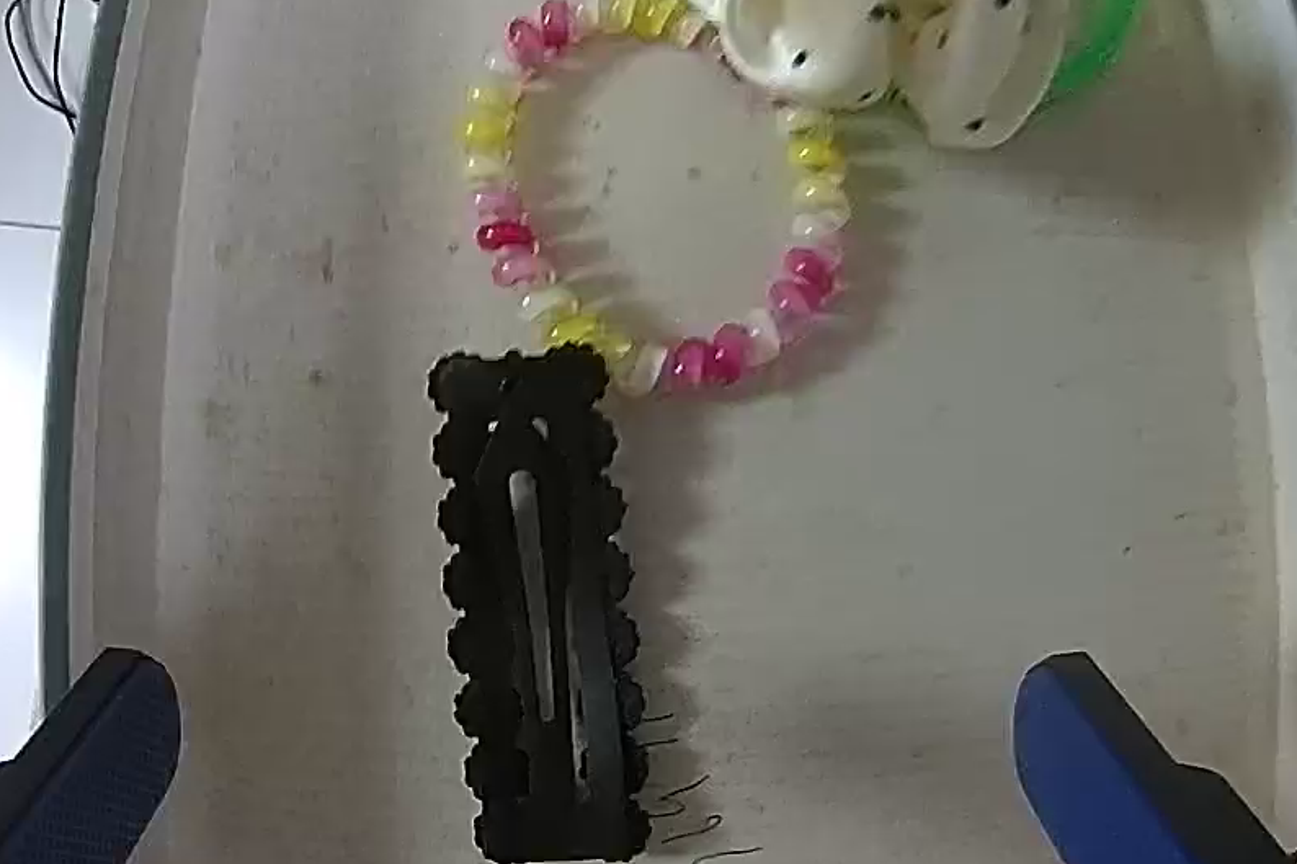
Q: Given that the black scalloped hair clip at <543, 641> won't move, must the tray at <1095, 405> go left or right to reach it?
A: left
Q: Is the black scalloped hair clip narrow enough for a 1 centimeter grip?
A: no
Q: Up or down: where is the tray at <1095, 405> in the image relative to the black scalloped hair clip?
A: up
